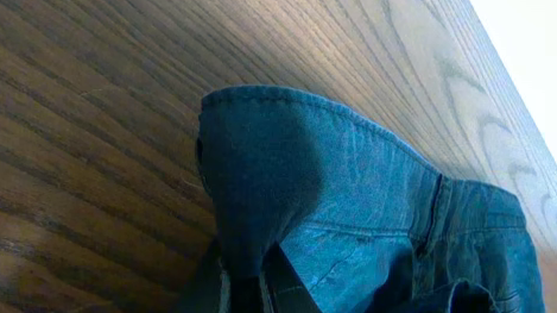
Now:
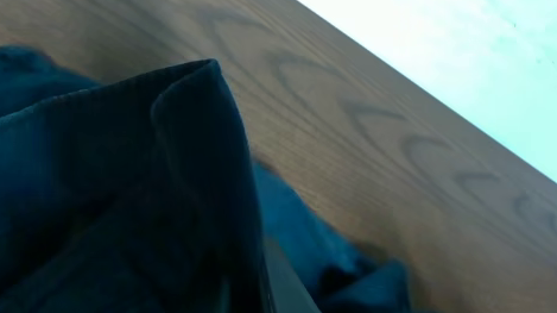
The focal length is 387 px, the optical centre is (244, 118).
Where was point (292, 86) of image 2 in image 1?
[395, 22]
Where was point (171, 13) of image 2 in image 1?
out of view
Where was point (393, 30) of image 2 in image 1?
out of view
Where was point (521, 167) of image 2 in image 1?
[551, 161]
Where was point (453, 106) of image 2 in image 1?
[521, 84]
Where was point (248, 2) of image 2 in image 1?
out of view
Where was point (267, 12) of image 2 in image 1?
out of view
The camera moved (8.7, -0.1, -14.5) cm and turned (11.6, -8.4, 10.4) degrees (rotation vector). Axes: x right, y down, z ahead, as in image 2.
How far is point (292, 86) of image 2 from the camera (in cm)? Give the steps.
Same point in image 1: (395, 22)
Lens distortion: small
Without the rotation = (395, 22) rotated by (-11.6, 8.4, -10.4) degrees = (444, 67)
Shift in x = 444 − 292 = 152 px
Pixels from centre = 444 − 244 = 200 px
Depth = (focal length × move right − pixels from centre × move ahead) ÷ shift = (387 × 8.7 − 200 × (-14.5)) ÷ 152 = (3366.9 − (-2900)) ÷ 152 = 6266.9 ÷ 152 = 41.2 cm
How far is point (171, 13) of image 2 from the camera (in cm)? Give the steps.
Same point in image 1: out of view, so can't triangulate
Estimated depth ≈ 36.1 cm
